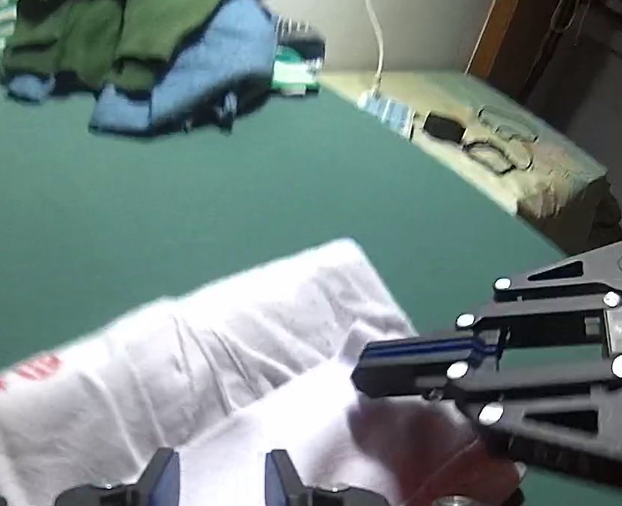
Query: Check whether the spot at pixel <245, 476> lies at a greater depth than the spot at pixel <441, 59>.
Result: No
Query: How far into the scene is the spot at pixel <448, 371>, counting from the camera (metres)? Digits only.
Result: 0.199
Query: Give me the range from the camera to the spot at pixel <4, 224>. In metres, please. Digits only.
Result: 0.335
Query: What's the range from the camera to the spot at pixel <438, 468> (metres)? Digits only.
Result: 0.224
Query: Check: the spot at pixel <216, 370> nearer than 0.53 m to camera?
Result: Yes
